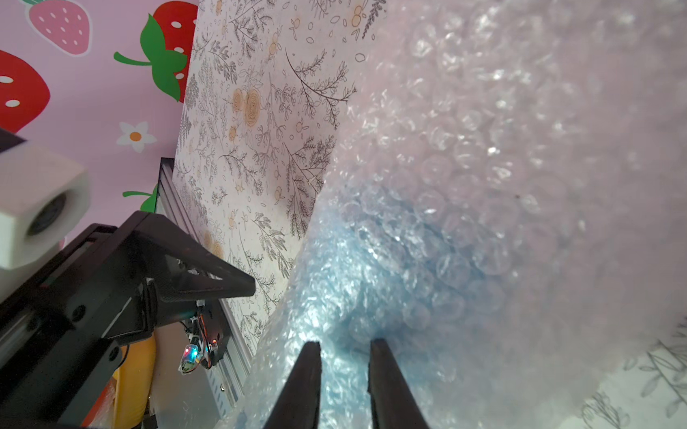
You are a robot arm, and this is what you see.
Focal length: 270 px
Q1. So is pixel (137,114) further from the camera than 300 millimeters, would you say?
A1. Yes.

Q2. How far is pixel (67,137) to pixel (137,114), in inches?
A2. 4.4 inches.

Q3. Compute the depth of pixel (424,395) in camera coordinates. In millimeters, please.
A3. 101 millimeters.

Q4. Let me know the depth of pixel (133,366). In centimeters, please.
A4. 60.6 centimeters.

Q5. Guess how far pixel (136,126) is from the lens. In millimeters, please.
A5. 528 millimeters.

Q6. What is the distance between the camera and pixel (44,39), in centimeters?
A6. 39.4 centimeters.

